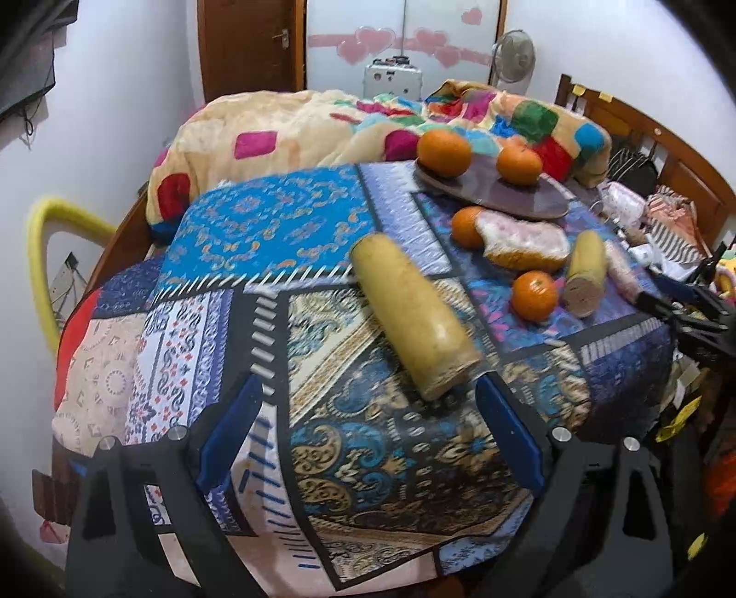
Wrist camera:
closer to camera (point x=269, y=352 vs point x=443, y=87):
point x=269, y=352
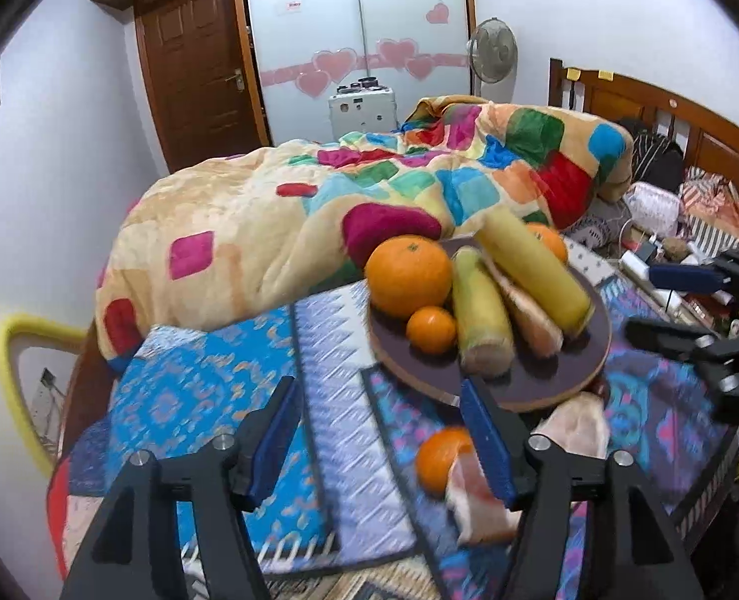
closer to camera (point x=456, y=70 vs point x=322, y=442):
point x=322, y=442
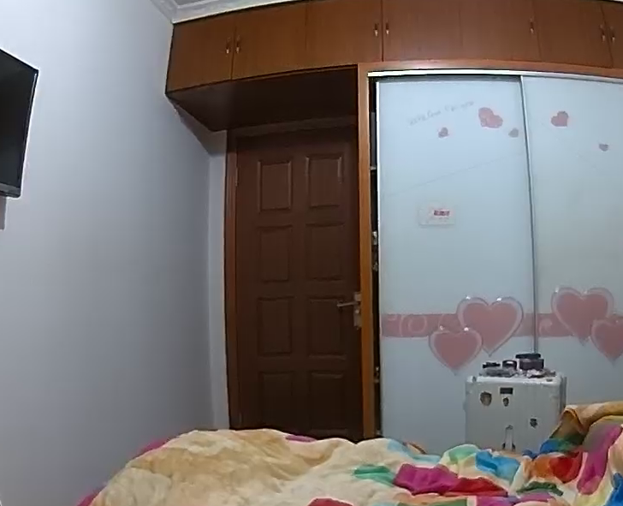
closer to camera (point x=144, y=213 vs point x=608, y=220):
point x=608, y=220
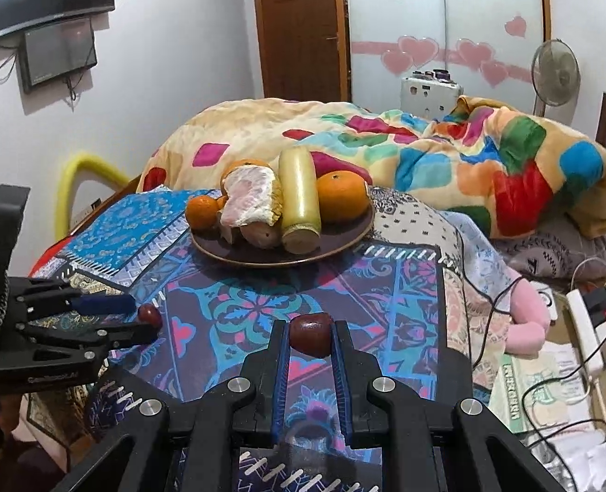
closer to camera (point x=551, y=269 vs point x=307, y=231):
point x=307, y=231
